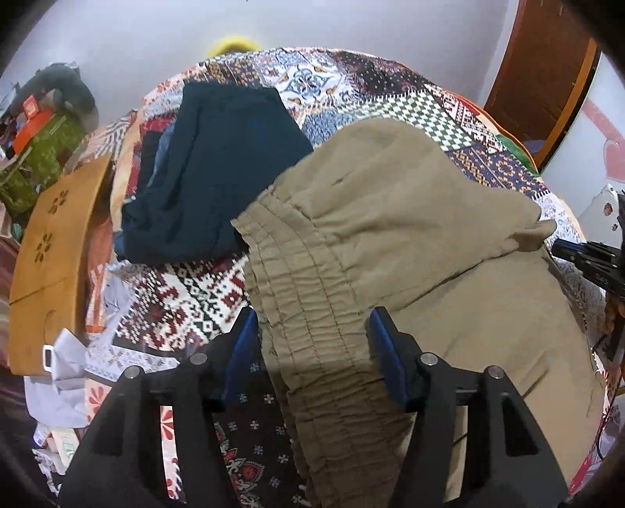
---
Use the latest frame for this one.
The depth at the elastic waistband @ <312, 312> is 12.6 cm.
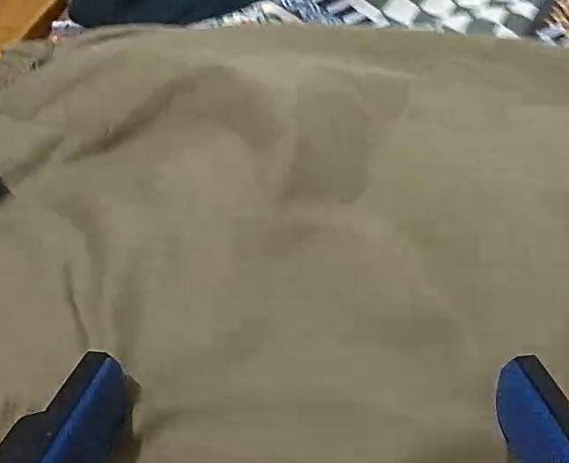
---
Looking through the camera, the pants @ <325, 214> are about 15.2 cm away.
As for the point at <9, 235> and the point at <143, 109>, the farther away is the point at <143, 109>.
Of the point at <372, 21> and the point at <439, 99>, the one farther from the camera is the point at <372, 21>.
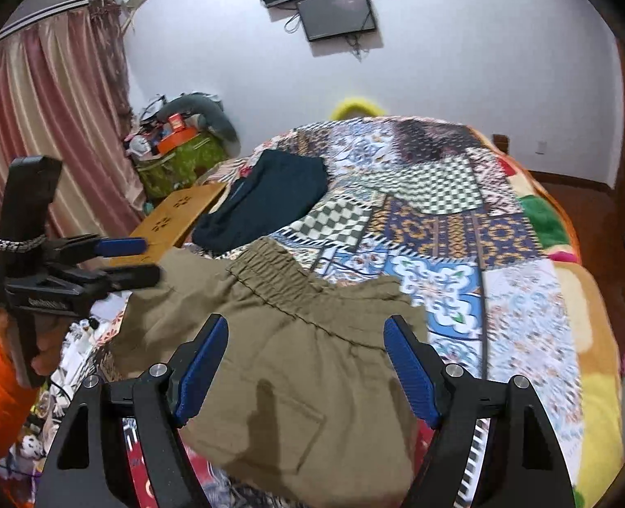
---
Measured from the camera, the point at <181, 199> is 88.1 cm away.
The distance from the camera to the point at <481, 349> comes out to 19.8 cm.
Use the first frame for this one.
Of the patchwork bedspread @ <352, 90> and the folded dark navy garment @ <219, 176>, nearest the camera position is the folded dark navy garment.
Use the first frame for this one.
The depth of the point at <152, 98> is 39.2 cm.
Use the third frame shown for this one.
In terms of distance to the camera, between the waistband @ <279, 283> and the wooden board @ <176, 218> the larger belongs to the wooden board.
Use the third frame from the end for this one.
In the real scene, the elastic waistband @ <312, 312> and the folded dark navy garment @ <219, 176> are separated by 21.4 cm, point to point.
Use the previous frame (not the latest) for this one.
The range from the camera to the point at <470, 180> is 16.1 cm.
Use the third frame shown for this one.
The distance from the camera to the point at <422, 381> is 6.9 cm.
